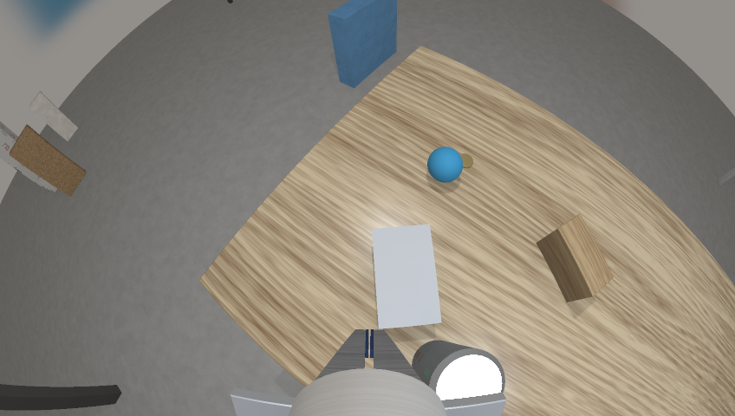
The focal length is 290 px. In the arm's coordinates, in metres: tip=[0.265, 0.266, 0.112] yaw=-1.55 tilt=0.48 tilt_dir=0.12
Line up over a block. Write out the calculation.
Block: at (405, 276)
Where the gripper would land: (376, 329)
Offset right in the picture ≈ 0.029 m
Offset up in the picture ≈ 0.051 m
Picture right, in the arm's axes = (cos(yaw), sin(yaw)) = (cos(-1.55), sin(-1.55)) = (0.021, -1.000)
Picture up, in the arm's axes = (-sin(yaw), cos(yaw)) = (1.000, 0.021)
Move = offset right · picture right + offset up · picture up = 0.029 · (0.021, -1.000) + 0.051 · (1.000, 0.021) = (0.052, -0.028) m
New position = tip + move = (0.265, 0.266) + (0.052, -0.028) = (0.317, 0.238) m
Length of the move = √(0.052² + (-0.028)²) = 0.059 m
Lined up before moving (within 0.02 m)? 0.059 ≥ 0.02, so no
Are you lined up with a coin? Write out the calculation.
Coin: at (466, 160)
Where the gripper would land: (376, 329)
Offset right in the picture ≈ 0.120 m
Offset up in the picture ≈ 0.209 m
Picture right, in the arm's axes = (cos(yaw), sin(yaw)) = (cos(-1.55), sin(-1.55)) = (0.021, -1.000)
Picture up, in the arm's axes = (-sin(yaw), cos(yaw)) = (1.000, 0.021)
Move = offset right · picture right + offset up · picture up = 0.120 · (0.021, -1.000) + 0.209 · (1.000, 0.021) = (0.212, -0.116) m
New position = tip + move = (0.265, 0.266) + (0.212, -0.116) = (0.477, 0.150) m
Length of the move = √(0.212² + (-0.116)²) = 0.242 m
Lined up (within 0.02 m)? 0.242 ≥ 0.02, so no
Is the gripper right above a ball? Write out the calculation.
Ball: at (445, 165)
Where the gripper would land: (376, 329)
Offset right in the picture ≈ 0.080 m
Offset up in the picture ≈ 0.178 m
Picture right, in the arm's axes = (cos(yaw), sin(yaw)) = (cos(-1.55), sin(-1.55)) = (0.021, -1.000)
Picture up, in the arm's axes = (-sin(yaw), cos(yaw)) = (1.000, 0.021)
Move = offset right · picture right + offset up · picture up = 0.080 · (0.021, -1.000) + 0.178 · (1.000, 0.021) = (0.180, -0.076) m
New position = tip + move = (0.265, 0.266) + (0.180, -0.076) = (0.445, 0.190) m
Length of the move = √(0.180² + (-0.076)²) = 0.195 m
Lined up (within 0.02 m)? 0.195 ≥ 0.02, so no
